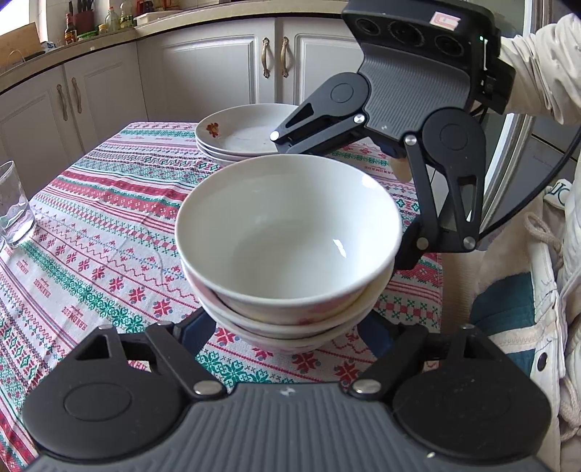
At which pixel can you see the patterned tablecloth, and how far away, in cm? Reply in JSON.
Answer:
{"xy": [91, 218], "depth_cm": 26.3}

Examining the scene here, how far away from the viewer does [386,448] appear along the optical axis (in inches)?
1.50

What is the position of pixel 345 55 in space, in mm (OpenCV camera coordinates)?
(171, -573, 657)

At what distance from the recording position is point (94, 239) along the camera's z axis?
239mm

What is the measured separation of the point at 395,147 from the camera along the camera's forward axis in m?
0.153

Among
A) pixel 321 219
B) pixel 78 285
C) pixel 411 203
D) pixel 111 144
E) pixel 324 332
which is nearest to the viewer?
pixel 324 332

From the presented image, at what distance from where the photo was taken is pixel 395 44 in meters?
0.122

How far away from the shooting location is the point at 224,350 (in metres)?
0.168

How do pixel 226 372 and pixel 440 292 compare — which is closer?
pixel 226 372

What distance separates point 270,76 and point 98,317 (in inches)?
33.58

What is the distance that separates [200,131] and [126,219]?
0.486ft

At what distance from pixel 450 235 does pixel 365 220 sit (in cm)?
5.0

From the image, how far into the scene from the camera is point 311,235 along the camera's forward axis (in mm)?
169

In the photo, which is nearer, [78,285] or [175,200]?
[78,285]

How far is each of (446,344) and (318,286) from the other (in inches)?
2.98

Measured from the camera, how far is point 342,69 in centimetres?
69.4

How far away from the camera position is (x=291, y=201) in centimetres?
17.0

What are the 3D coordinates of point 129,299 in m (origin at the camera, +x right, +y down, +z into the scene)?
(-0.129, 0.044, 0.191)
